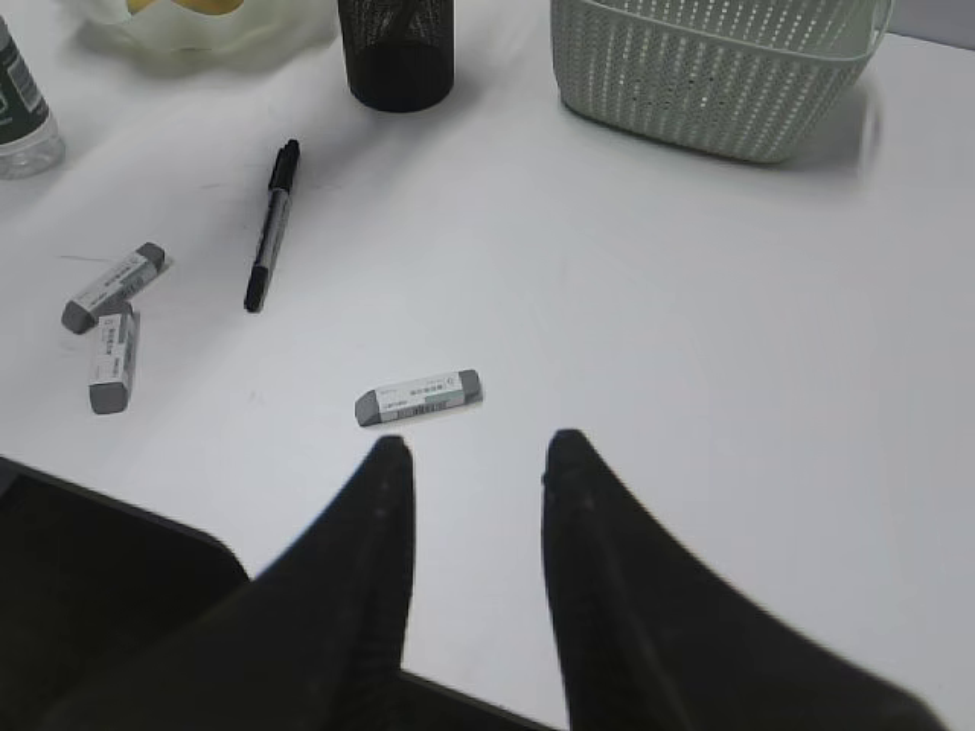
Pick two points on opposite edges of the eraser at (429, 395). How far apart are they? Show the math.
Physical size ≈ 6.3 cm
Edges: (356, 411), (480, 384)
Apparent size = √((480 - 356)² + (411 - 384)²) = 127 px
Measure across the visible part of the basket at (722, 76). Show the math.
Physical size ≈ 17.9 cm
Edges: (558, 81), (853, 81)
Apparent size = 853 - 558 = 295 px
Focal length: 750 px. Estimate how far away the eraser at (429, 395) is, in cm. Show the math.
Distance from the camera = focal length × physical size / apparent size = 750 × 6.3 / 127 = 37.2 cm
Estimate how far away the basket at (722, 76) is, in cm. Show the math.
Distance from the camera = focal length × physical size / apparent size = 750 × 17.9 / 295 = 45.5 cm
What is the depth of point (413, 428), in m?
0.37
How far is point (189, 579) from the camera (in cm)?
33.9
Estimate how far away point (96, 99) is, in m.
0.51
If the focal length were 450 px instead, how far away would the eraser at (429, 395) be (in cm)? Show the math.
Distance from the camera = focal length × physical size / apparent size = 450 × 6.3 / 127 = 22.3 cm
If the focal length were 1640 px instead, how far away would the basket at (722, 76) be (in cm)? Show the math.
Distance from the camera = focal length × physical size / apparent size = 1640 × 17.9 / 295 = 99.5 cm
